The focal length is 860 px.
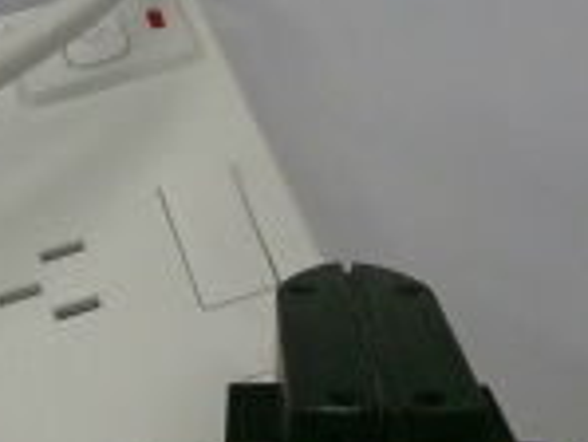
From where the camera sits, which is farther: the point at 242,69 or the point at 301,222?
the point at 242,69

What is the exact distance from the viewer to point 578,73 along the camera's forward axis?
0.681 feet

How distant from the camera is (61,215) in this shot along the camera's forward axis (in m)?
0.15

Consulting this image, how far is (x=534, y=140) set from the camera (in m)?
0.20

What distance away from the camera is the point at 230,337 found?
0.444 feet

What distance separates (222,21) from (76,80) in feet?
0.21

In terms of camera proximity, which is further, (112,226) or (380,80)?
(380,80)

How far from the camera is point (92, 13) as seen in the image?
6.02 inches

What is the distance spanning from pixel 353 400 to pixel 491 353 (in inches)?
3.48

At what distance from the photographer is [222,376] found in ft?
0.43

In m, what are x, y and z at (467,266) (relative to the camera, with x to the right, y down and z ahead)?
(0.035, 0.009, 0.174)

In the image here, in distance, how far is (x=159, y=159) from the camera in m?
0.16

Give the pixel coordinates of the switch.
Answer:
[108,41]

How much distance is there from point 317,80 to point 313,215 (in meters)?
0.04

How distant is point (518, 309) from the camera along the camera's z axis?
16.7cm

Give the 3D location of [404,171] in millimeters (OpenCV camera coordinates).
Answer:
(24, -11, 190)

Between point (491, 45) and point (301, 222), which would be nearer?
point (301, 222)

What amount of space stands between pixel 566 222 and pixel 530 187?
11 millimetres
